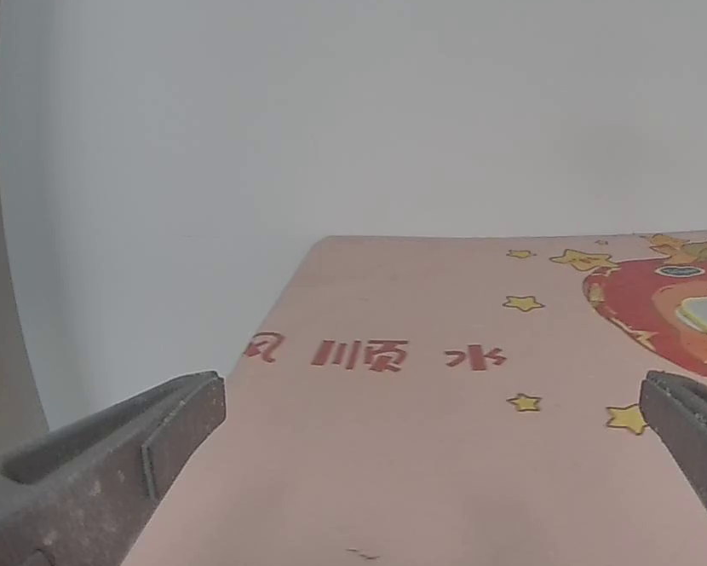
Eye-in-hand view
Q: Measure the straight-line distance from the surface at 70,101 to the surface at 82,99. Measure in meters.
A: 0.024 m
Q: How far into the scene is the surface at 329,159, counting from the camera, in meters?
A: 0.606 m
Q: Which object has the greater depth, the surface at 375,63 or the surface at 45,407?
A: the surface at 45,407
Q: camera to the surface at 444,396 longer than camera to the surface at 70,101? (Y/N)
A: N
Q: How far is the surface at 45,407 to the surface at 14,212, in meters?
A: 0.382 m
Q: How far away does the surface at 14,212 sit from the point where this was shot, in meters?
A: 0.685 m
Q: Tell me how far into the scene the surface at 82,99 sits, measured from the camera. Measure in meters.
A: 0.608 m
